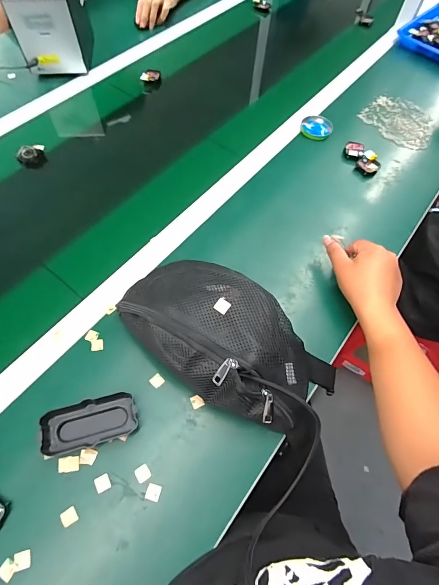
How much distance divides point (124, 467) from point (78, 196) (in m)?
0.470

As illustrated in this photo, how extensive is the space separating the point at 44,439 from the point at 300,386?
1.026 ft

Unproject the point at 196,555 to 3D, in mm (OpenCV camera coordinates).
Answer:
(-25, 289, 364)

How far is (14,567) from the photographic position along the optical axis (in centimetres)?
34.9

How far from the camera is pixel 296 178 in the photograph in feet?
2.180

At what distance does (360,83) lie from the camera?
0.811 m

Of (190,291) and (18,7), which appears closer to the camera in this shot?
(190,291)

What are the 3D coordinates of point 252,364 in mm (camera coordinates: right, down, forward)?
(36, 79, 367)

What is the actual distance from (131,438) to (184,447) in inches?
2.62

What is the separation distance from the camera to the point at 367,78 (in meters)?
0.819

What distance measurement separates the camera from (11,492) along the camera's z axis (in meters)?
0.379

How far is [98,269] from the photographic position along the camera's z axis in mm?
550

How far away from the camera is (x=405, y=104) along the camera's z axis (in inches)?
30.16

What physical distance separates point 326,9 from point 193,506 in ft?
9.237

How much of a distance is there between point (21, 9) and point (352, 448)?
139.9 centimetres

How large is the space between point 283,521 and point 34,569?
0.293 m

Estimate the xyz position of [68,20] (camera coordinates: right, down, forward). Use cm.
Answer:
(-30.8, -55.4, 67.4)

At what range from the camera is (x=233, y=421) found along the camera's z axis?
1.411 feet

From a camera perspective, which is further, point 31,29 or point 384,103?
point 384,103

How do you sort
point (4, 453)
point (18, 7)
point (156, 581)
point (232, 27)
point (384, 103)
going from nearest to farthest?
1. point (156, 581)
2. point (4, 453)
3. point (18, 7)
4. point (384, 103)
5. point (232, 27)

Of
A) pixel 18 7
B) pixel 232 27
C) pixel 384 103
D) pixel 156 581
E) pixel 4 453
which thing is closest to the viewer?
pixel 156 581

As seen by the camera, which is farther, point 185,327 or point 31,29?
point 31,29

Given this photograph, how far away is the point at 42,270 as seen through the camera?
20.41 inches
